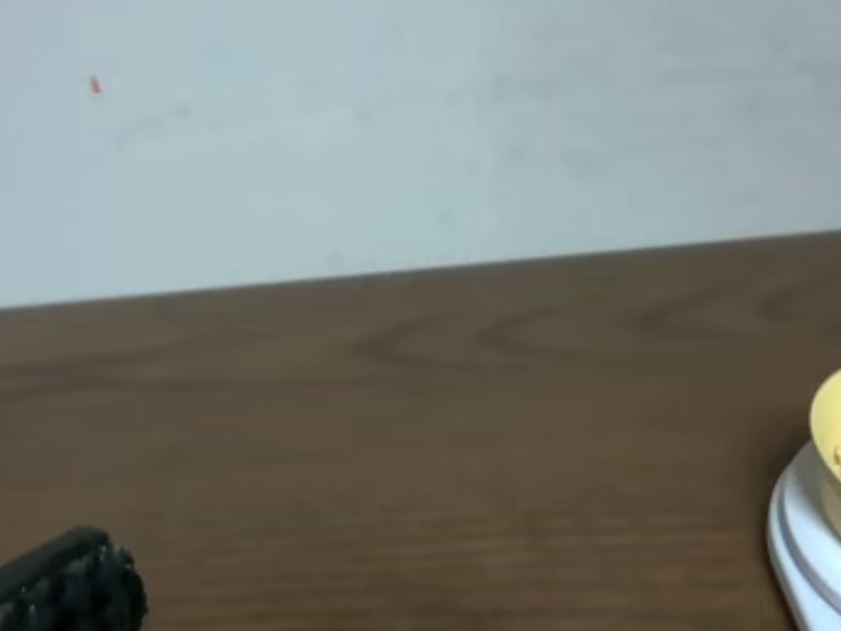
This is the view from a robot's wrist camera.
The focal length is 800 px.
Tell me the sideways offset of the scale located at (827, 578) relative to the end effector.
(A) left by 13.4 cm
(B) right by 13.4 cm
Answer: (B) right by 13.4 cm
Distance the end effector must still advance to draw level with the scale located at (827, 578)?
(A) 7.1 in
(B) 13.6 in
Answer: (A) 7.1 in
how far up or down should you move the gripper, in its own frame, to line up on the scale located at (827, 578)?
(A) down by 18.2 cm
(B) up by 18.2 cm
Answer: (A) down by 18.2 cm
